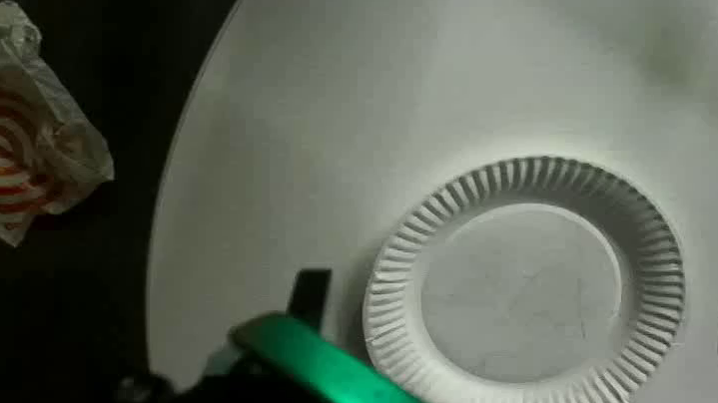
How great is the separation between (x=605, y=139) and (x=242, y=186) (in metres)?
0.244

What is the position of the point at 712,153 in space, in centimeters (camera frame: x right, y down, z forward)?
(23.4, -3.2, 47.4)

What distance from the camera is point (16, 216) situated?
5.188 feet

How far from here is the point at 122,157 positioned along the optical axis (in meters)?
1.546

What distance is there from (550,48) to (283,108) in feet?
0.575

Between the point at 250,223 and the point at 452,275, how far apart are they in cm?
14.6

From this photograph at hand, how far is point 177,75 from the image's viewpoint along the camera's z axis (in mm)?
1482

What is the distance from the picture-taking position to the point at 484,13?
45.1cm

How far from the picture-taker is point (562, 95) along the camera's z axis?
0.466m

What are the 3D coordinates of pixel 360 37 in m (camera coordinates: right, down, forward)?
(0.001, -0.104, 0.460)

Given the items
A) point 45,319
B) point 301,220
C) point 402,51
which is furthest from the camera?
point 45,319

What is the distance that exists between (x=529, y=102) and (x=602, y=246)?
118mm

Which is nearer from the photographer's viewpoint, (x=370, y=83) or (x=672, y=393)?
(x=370, y=83)

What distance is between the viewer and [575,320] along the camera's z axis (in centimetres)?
52.4

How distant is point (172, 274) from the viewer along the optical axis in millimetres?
524

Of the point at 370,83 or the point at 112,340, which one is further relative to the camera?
the point at 112,340

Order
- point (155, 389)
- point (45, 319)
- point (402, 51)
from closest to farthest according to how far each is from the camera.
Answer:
point (155, 389) < point (402, 51) < point (45, 319)

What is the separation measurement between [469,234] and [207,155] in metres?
0.186

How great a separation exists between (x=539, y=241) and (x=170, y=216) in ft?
0.836

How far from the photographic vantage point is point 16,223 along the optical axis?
1.590 meters

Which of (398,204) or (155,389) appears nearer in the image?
(155,389)

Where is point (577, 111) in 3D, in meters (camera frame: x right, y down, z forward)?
(0.142, -0.059, 0.470)

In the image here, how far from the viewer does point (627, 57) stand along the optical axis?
455 mm
